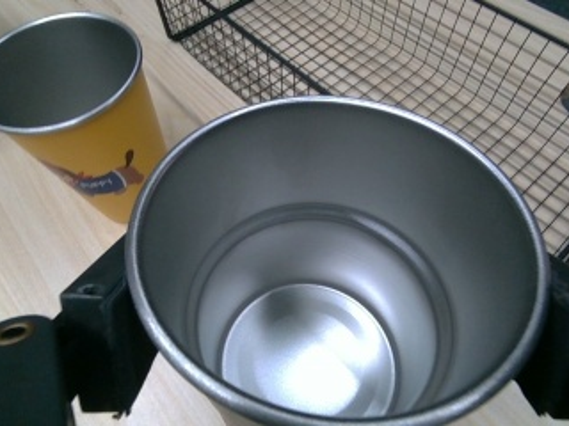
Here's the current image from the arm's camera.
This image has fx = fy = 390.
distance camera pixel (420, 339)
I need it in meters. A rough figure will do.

About 0.11 meters

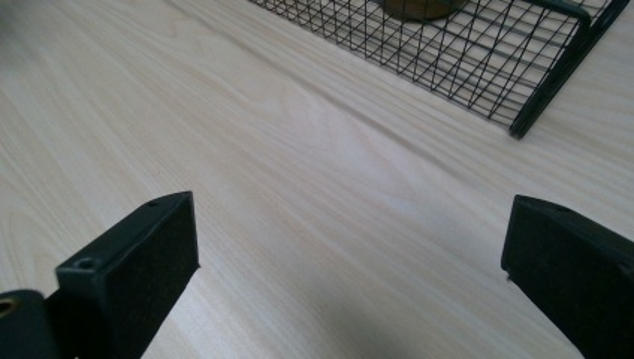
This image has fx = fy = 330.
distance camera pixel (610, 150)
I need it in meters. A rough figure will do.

About 0.18 meters

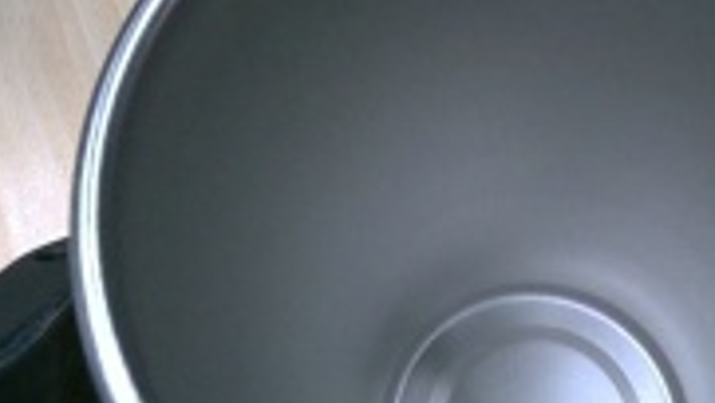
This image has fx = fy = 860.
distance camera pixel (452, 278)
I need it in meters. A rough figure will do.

About 0.13 meters

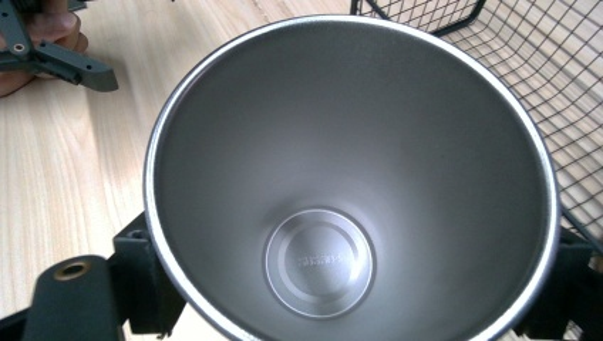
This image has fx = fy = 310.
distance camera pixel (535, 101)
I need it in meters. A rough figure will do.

About 0.26 meters

